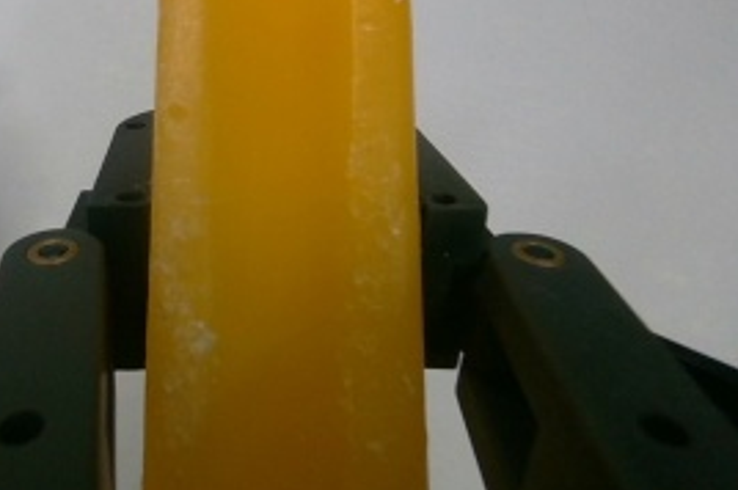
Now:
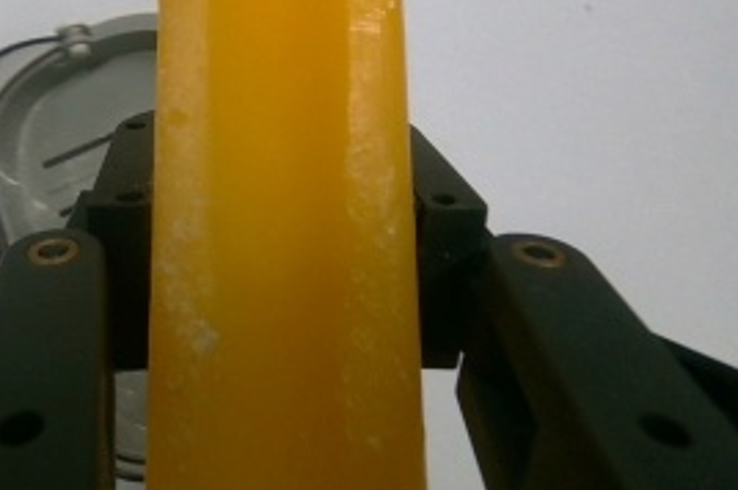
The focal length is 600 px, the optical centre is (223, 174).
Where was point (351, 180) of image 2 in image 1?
moved
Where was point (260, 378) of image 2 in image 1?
moved
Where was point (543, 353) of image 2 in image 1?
on the gripper
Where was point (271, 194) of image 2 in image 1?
moved
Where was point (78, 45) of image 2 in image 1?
out of view
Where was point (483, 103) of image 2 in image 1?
out of view
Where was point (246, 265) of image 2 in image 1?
moved
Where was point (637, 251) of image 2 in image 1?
hidden
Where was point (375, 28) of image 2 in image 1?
moved
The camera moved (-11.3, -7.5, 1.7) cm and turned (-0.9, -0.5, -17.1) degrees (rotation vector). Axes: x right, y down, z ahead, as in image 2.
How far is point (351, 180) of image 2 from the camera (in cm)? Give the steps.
Match in image 1: it moved, so can't triangulate
Depth by eye ≈ 7.5 cm
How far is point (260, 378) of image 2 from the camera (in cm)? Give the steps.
Match in image 1: it moved, so can't triangulate
Depth by eye ≈ 7.0 cm
